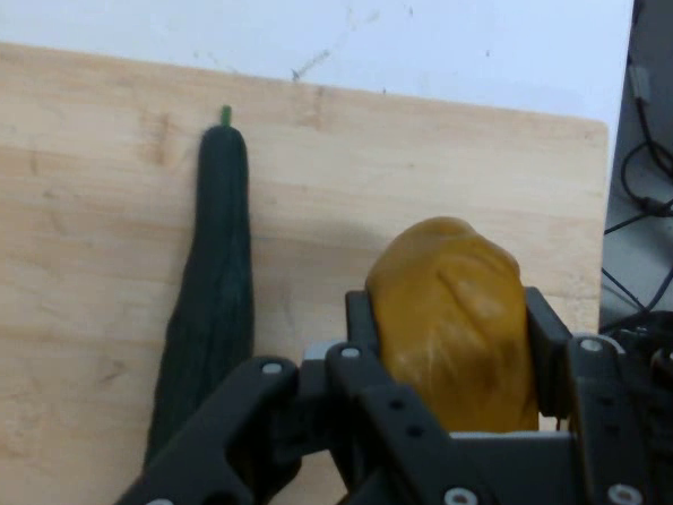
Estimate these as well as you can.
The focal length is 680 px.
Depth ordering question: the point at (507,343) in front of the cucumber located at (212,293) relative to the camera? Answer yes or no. Yes.
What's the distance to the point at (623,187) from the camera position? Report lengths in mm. Around 937 mm.
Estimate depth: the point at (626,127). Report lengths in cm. Around 95.7 cm.
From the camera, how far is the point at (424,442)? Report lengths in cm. Around 10.7 cm.
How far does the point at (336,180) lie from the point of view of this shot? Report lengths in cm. Around 29.1 cm.
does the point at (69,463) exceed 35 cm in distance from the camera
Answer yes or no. No.
